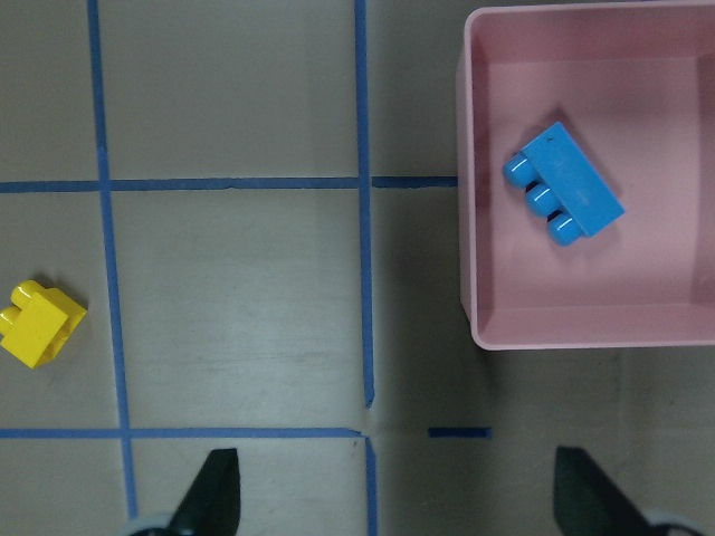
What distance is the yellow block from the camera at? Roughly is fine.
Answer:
478 mm.
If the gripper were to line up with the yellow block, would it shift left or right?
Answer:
Left.
